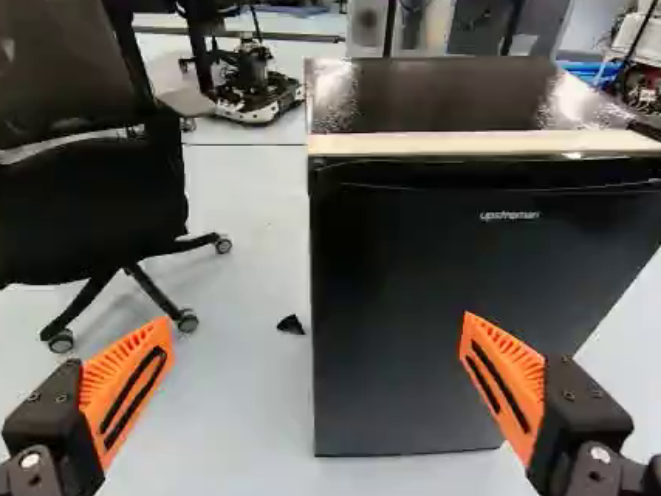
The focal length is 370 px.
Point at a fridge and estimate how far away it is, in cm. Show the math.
Pixel: (472, 278)
Endpoints: (310, 258), (656, 251)
Apparent span = sqrt((656 - 310)^2 + (258 - 251)^2) = 346 px
Actual span ≈ 44.8 cm
Depth = focal length * actual span / apparent span = 370 * 44.8 / 346 = 47.9 cm
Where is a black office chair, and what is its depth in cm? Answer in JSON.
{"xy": [85, 202], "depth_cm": 88.6}
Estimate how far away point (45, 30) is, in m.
0.865
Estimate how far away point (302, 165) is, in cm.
202.1
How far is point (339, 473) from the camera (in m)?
0.877
